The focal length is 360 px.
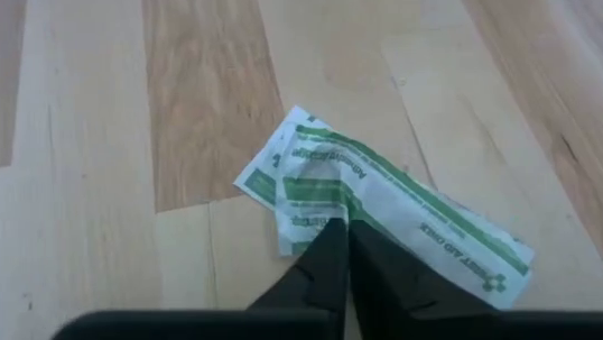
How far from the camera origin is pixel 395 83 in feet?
0.404

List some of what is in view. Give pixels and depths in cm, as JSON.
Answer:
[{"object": "pale-green strip", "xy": [404, 211], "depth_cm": 10.7}]

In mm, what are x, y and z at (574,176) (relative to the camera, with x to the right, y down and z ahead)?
(85, 2, 110)

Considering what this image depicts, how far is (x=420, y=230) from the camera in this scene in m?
0.105

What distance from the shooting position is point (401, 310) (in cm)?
6.0

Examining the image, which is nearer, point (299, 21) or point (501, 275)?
point (501, 275)

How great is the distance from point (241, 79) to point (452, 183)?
76mm

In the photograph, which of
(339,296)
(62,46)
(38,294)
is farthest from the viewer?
(62,46)

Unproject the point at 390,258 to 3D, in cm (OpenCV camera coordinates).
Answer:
(1.9, 1.9, 7.8)

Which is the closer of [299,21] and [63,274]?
[63,274]

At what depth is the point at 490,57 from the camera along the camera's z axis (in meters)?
0.128

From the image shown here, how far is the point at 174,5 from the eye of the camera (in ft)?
0.446

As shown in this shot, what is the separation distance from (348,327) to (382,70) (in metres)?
0.083

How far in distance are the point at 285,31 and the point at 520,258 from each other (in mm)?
105

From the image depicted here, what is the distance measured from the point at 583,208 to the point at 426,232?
0.049 m

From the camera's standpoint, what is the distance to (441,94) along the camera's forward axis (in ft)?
0.398

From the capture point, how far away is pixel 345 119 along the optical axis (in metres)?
0.117

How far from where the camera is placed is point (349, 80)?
4.85 inches
